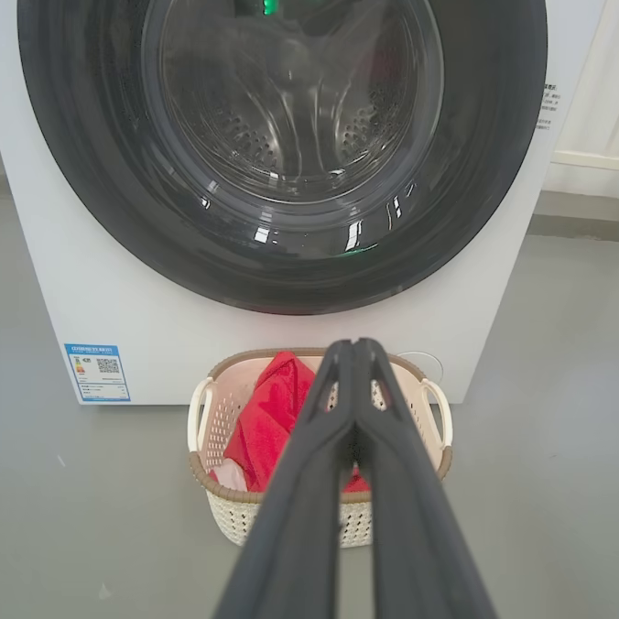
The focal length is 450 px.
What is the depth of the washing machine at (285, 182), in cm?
48.2
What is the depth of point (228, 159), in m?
0.497
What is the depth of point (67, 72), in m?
0.378
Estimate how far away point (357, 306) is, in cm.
53.6
